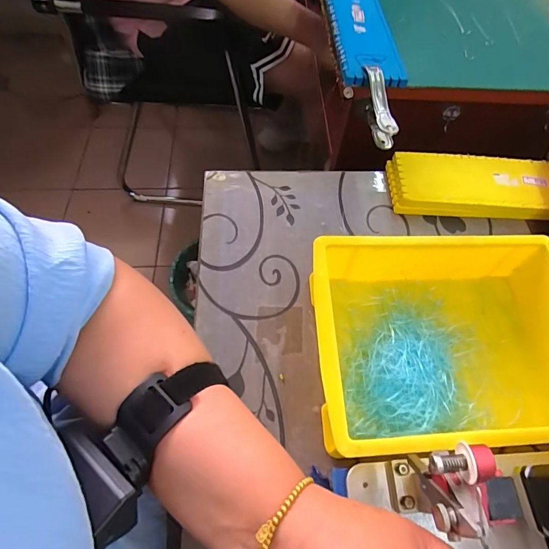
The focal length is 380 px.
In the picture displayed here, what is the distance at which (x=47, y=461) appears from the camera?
0.681ft

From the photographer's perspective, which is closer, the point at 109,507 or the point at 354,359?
the point at 109,507

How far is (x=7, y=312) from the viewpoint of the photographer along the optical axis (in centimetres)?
23.3

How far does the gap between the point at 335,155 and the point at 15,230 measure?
0.493 meters

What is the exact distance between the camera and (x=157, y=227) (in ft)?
4.785

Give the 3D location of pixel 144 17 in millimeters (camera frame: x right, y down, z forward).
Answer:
(-295, -586, 829)

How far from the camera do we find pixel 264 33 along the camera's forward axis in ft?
2.676

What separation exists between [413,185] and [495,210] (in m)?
0.111

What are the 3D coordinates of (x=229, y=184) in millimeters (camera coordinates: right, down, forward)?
(-55, -116, 476)

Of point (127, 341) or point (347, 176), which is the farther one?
point (347, 176)

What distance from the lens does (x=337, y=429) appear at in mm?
283

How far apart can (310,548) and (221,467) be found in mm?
63

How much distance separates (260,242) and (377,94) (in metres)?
0.230

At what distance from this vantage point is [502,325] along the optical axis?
395mm

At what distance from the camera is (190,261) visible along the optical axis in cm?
94.8

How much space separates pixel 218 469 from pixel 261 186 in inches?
13.04

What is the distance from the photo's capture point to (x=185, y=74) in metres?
0.954

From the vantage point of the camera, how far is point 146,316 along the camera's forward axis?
0.943 ft

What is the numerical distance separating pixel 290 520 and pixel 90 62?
1125 millimetres

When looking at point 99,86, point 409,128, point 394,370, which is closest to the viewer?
point 394,370

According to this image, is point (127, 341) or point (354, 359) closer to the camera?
point (127, 341)

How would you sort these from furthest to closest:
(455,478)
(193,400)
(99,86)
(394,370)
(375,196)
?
(99,86) > (375,196) > (394,370) > (193,400) > (455,478)

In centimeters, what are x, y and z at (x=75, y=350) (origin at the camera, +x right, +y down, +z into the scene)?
(-13.9, 5.1, 28.9)
